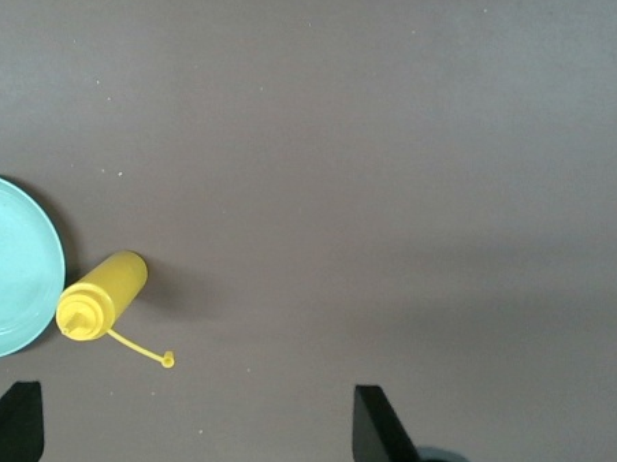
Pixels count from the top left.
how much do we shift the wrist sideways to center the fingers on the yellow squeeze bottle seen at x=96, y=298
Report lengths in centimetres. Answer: Left 9.8 centimetres
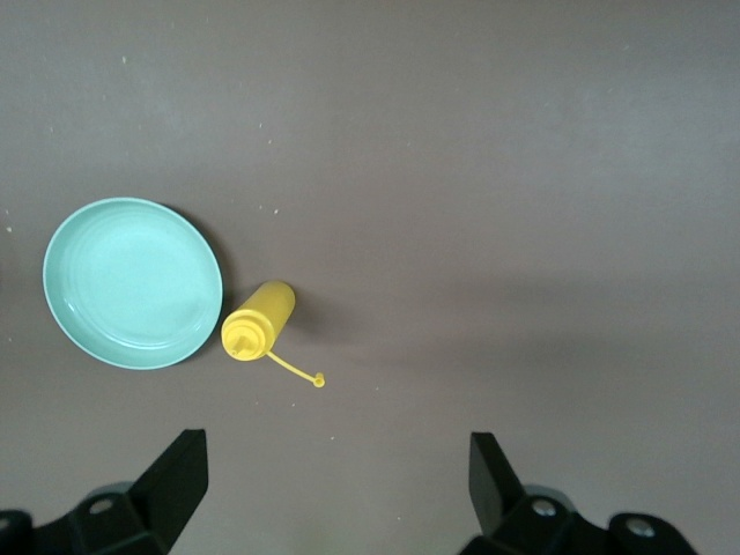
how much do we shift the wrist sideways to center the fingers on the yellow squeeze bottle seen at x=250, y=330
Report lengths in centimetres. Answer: Left 9.2 centimetres
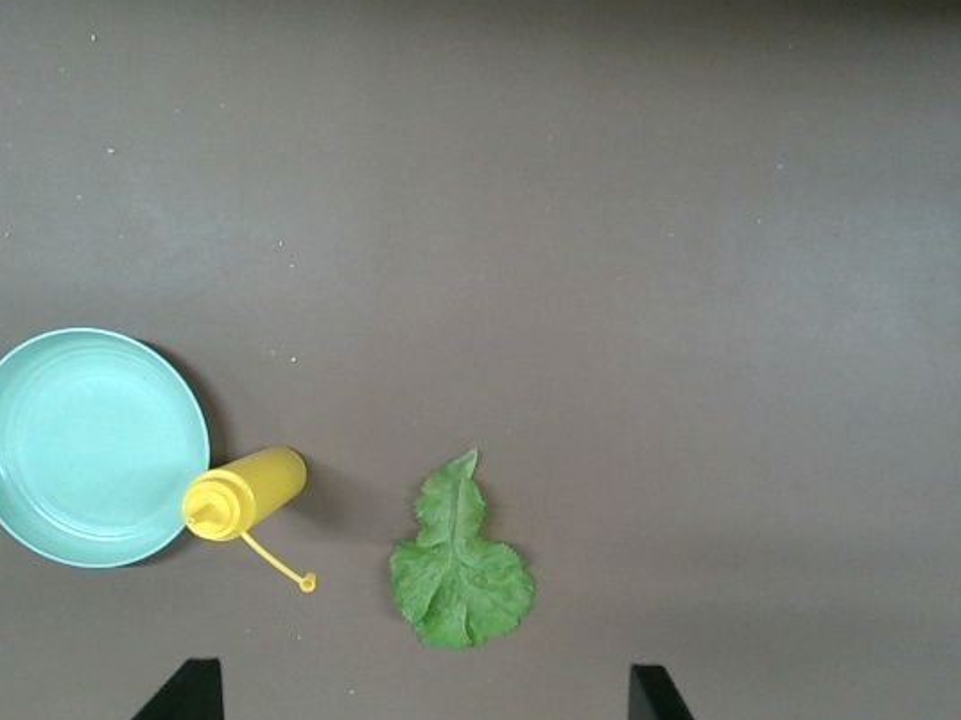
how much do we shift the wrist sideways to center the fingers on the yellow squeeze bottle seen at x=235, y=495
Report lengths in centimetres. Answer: Left 14.2 centimetres
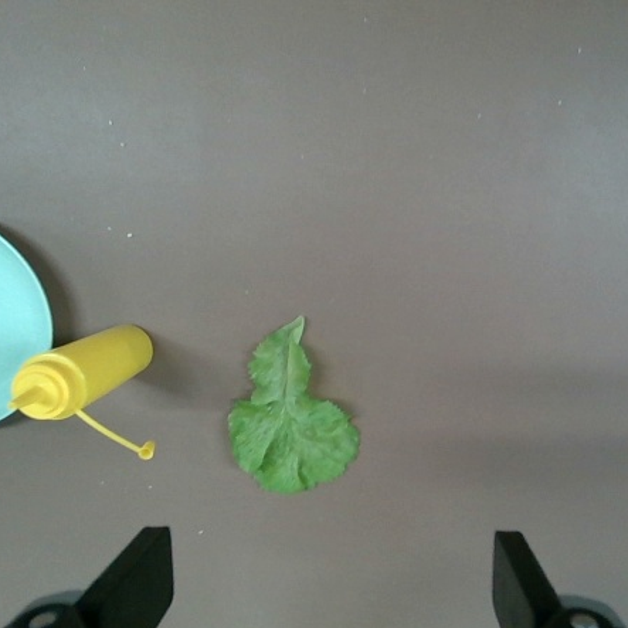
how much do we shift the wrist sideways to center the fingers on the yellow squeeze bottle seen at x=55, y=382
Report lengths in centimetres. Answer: Left 19.6 centimetres
